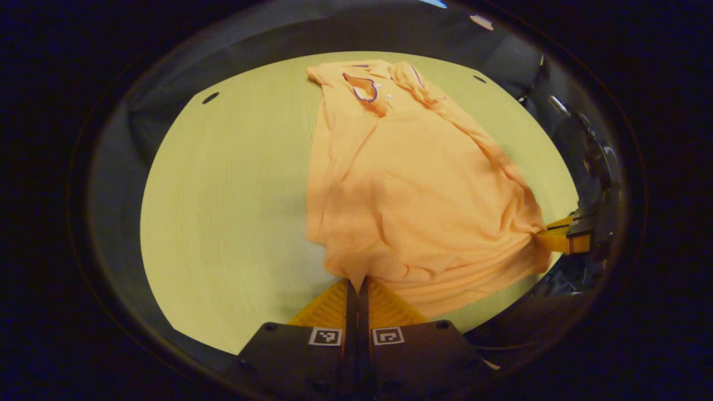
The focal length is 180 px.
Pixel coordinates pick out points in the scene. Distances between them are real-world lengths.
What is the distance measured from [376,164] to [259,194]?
13.8 cm

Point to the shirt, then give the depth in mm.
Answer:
[412, 184], 188 mm

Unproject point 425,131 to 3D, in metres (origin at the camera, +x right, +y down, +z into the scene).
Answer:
(0.098, -0.117, 0.222)

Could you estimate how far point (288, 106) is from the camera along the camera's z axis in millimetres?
246

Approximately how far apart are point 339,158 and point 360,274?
5.54 inches

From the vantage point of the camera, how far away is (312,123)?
0.734 feet

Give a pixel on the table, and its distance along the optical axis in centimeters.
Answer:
[223,211], 17.0 centimeters

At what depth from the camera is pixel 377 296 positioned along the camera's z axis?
0.374 ft

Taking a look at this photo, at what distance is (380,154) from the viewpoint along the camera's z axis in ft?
0.660

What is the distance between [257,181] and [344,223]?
119mm

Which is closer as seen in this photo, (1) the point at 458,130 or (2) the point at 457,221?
(2) the point at 457,221

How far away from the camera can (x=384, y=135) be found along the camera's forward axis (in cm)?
21.3

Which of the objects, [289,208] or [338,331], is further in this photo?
[289,208]

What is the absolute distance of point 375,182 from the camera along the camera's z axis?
0.610ft

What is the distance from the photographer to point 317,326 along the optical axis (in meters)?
0.075

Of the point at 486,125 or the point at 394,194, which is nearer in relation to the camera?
the point at 394,194

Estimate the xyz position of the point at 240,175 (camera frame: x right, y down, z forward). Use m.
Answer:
(-0.147, -0.040, 0.189)

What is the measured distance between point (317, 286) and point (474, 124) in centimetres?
35.8

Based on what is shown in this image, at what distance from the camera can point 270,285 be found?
0.477 ft
